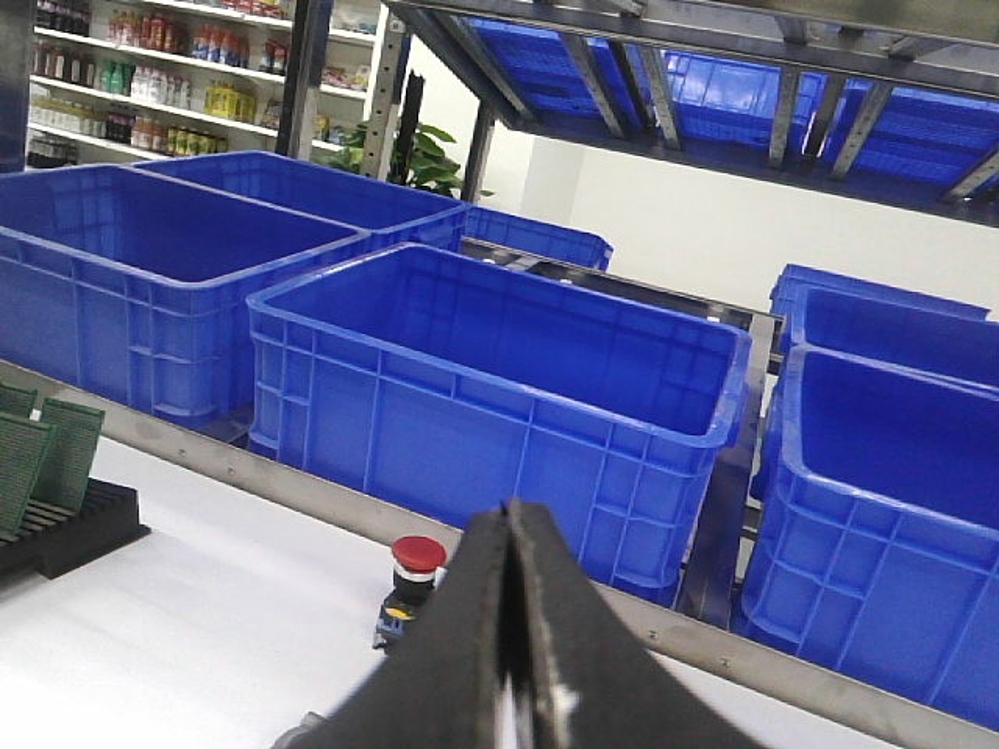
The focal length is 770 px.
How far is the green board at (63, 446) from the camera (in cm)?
55.7
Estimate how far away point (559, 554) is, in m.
0.096
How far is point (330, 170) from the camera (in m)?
1.321
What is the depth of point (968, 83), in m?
1.375
